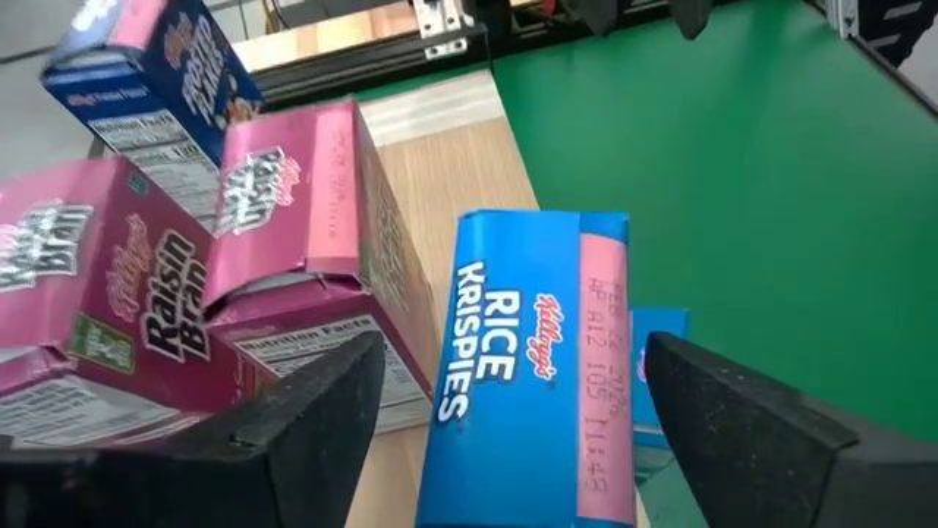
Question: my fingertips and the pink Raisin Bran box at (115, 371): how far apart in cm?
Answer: 10.4 cm.

